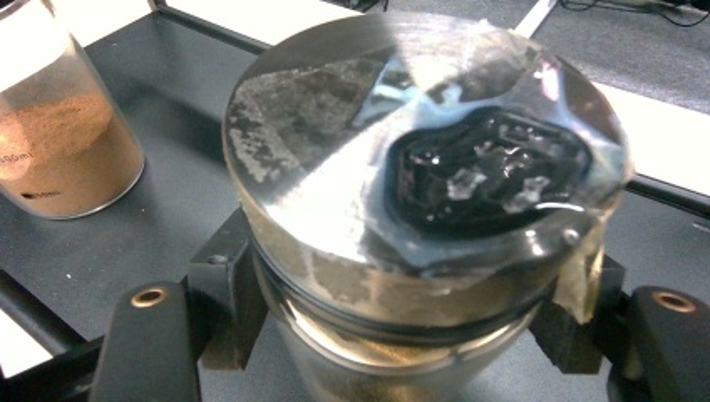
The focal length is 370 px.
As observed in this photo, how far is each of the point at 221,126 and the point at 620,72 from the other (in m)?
1.96

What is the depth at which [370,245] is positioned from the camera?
0.05 meters

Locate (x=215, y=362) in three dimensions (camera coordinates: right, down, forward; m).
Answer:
(-0.028, 0.032, 0.072)

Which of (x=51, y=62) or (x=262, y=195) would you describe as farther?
(x=51, y=62)

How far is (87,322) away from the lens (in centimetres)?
14.5

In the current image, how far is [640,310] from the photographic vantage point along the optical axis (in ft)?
0.20

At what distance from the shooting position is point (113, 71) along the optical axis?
25.3 cm

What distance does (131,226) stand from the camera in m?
0.17

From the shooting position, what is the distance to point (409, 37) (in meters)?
0.07

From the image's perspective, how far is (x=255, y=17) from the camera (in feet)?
1.02

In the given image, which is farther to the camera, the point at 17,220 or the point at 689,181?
the point at 689,181

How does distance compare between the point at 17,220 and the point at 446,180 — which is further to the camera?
the point at 17,220

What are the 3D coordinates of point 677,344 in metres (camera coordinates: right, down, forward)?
(0.047, 0.021, 0.053)

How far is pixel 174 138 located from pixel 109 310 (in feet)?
0.34

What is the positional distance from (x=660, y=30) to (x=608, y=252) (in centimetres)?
236.8

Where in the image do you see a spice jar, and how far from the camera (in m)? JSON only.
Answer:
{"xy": [57, 133], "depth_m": 0.147}

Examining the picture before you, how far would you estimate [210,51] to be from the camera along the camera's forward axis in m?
0.27

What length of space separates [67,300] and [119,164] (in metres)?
0.07

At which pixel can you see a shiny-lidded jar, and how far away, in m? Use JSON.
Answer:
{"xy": [419, 183], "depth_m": 0.052}
